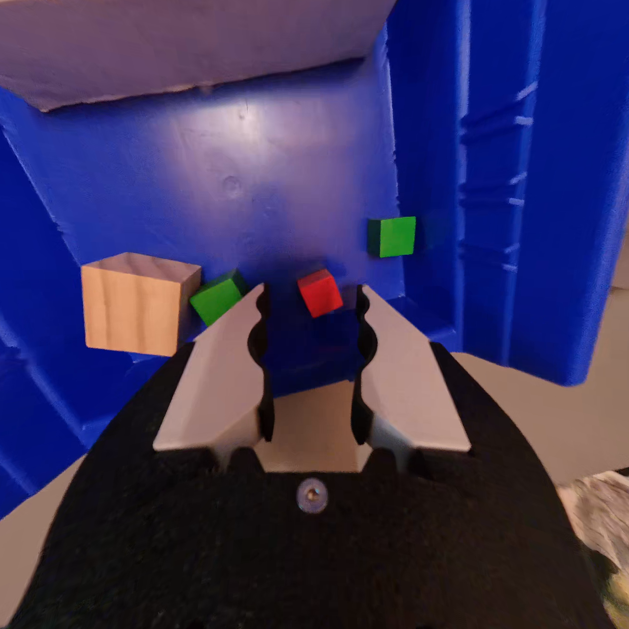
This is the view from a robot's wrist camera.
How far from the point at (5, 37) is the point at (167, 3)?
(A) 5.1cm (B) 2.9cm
A
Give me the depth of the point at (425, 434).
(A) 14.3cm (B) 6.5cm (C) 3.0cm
B
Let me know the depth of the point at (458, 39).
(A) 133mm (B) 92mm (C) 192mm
B
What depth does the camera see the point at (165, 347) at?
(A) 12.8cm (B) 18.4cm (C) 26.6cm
A
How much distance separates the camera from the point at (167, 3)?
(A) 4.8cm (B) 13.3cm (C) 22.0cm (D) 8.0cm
D
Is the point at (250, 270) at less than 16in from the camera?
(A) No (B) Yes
B
